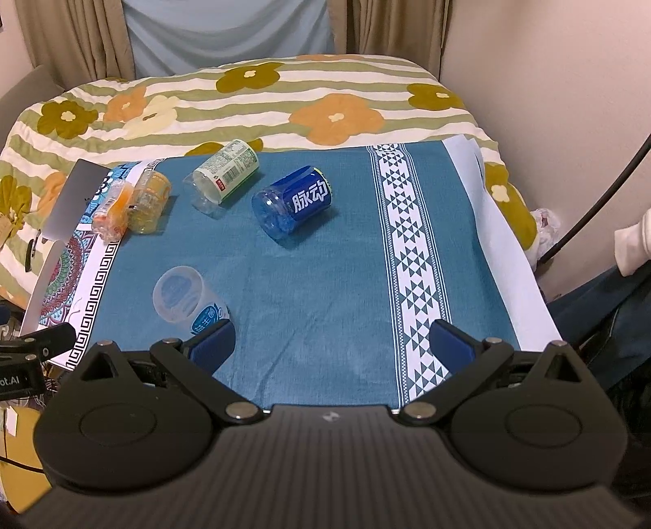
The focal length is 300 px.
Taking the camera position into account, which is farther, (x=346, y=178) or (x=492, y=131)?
(x=492, y=131)

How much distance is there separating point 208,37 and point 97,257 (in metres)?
1.453

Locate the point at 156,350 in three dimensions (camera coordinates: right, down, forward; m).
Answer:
(-0.053, 0.031, 0.078)

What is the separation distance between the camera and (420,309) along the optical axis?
331 millimetres

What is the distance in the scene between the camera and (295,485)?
0.121 ft

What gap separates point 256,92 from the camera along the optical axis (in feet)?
3.149

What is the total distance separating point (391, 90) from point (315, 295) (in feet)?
3.040

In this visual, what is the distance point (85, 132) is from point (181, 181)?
955 mm

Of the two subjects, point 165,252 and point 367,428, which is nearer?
point 367,428

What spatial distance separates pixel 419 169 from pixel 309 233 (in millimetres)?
215

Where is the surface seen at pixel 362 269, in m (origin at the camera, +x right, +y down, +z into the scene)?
(0.040, 0.024, 0.362)

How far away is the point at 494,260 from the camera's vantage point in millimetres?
314

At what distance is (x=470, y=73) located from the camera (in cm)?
102.2

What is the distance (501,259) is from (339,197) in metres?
0.235

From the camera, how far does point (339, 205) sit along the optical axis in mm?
421

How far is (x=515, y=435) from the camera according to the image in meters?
0.042

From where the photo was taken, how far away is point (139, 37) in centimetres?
110.4

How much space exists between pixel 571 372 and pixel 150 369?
126mm

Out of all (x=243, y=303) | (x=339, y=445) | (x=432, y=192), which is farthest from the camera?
(x=432, y=192)

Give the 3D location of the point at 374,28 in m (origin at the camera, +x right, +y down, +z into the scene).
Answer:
(0.219, -1.079, 1.179)

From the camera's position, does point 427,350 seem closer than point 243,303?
Yes

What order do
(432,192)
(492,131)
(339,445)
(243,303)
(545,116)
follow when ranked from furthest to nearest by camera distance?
(492,131), (545,116), (432,192), (243,303), (339,445)

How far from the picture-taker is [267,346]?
31.0 centimetres
